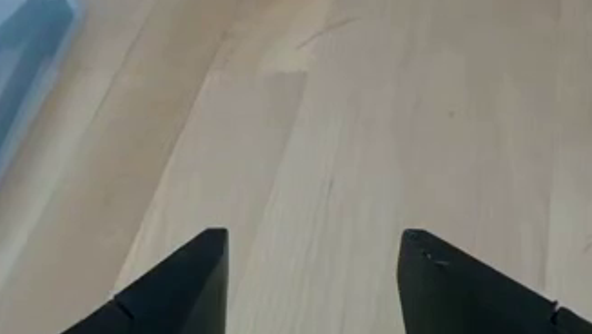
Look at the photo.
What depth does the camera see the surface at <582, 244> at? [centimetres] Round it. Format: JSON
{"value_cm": 18}
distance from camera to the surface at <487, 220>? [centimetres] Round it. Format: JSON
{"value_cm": 19}
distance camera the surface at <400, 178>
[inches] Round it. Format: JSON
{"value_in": 8}
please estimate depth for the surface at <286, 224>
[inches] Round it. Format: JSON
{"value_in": 8}
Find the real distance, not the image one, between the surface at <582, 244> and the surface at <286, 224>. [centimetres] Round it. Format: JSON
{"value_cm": 9}
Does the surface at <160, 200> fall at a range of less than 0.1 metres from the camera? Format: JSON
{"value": false}
